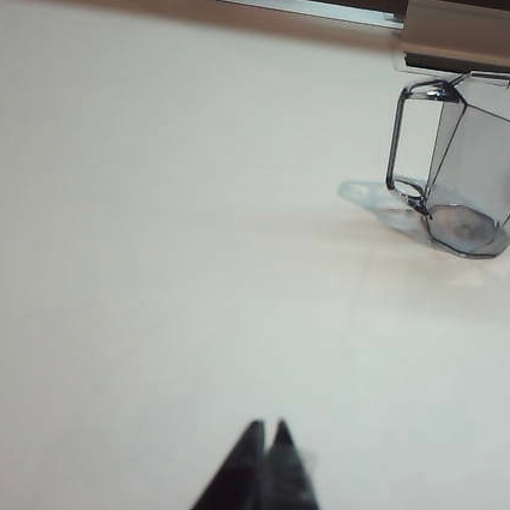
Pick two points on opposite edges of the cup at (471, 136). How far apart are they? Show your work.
Real span: about 12.2 cm
Edges: (417, 237), (505, 73)
Span in the image = sqrt((505 - 417)^2 + (237 - 73)^2) = 186 px
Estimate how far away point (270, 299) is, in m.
0.312
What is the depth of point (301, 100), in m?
0.533
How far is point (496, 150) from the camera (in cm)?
31.4
